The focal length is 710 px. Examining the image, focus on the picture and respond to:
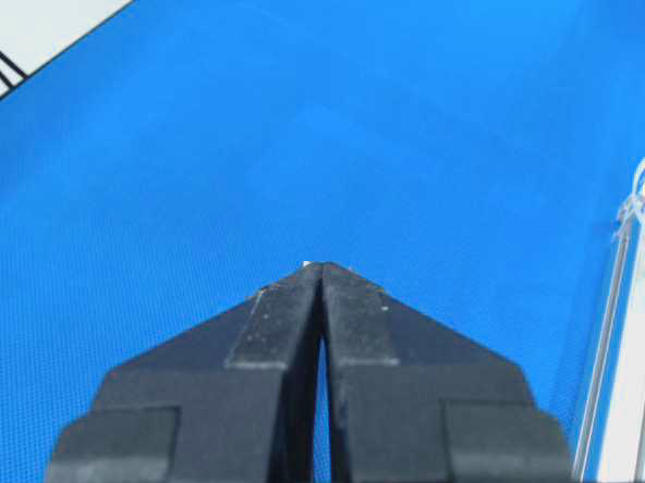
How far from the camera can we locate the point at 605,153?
38.2 centimetres

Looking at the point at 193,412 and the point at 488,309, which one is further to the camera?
the point at 488,309

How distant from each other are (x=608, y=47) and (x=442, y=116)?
16.0cm

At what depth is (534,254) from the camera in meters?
0.32

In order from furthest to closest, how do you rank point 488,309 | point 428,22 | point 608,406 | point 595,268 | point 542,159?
point 428,22, point 542,159, point 595,268, point 488,309, point 608,406

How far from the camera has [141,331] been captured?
246mm

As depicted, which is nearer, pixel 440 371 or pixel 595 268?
pixel 440 371

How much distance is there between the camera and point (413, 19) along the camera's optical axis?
422 mm

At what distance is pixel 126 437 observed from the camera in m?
0.08

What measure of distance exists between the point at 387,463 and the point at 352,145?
270 mm

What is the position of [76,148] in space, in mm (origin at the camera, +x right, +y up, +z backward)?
(-101, 38, -293)

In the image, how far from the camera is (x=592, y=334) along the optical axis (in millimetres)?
292

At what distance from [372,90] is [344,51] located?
0.105 ft

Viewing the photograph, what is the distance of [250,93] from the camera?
1.124 ft

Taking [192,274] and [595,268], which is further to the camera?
[595,268]

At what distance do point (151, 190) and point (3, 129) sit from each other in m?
0.07

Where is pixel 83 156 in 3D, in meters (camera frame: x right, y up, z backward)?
(-0.098, 0.035, -0.291)

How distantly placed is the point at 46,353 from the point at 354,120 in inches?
7.29

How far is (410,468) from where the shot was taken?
0.08 m

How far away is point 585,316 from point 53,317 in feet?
0.70

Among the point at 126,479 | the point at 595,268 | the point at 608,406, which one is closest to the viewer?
the point at 126,479

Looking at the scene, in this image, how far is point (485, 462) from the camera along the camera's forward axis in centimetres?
7.7

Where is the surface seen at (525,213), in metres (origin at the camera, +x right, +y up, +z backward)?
(0.096, 0.013, -0.336)
